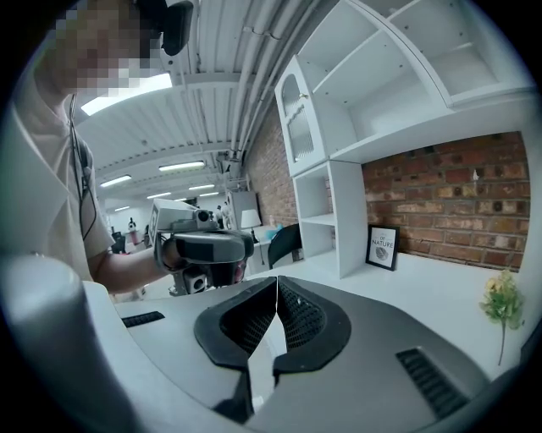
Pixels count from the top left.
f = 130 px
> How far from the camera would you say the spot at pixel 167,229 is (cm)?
14.9 cm
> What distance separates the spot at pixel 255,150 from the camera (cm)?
238.1 cm
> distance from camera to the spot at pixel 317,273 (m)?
0.586 m
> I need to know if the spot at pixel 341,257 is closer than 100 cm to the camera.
yes
